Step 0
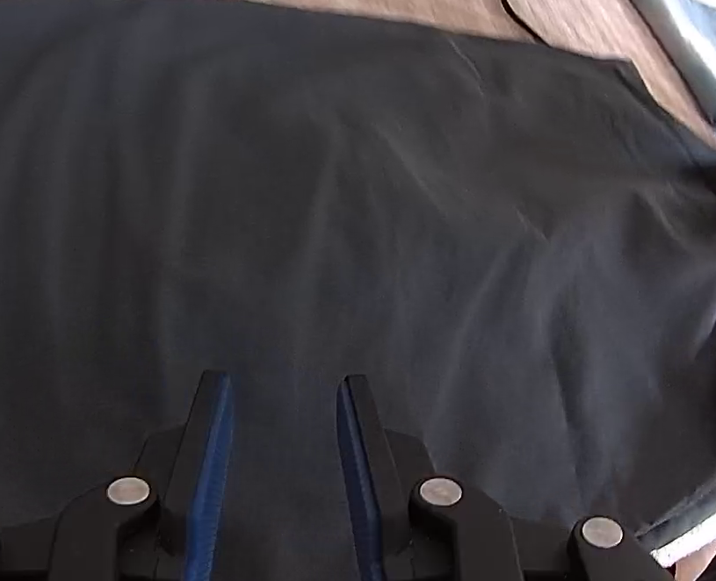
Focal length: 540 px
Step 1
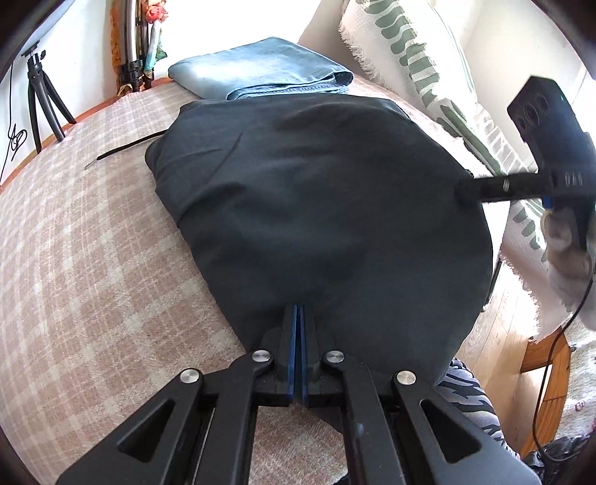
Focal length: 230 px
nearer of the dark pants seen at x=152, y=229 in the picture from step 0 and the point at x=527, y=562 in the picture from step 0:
the point at x=527, y=562 in the picture from step 0
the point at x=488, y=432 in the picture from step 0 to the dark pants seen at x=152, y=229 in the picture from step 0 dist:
12.1 cm
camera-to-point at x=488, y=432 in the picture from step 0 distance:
16.8 cm
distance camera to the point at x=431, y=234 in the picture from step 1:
12.8 cm
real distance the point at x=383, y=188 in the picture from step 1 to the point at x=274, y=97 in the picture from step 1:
15.2 cm
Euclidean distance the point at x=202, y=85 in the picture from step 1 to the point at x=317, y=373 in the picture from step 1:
36.0 cm
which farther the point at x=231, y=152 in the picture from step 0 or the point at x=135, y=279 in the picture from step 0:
the point at x=231, y=152 in the picture from step 0
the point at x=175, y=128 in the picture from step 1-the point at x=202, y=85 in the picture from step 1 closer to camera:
the point at x=175, y=128 in the picture from step 1
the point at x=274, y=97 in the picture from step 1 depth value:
19.7 cm
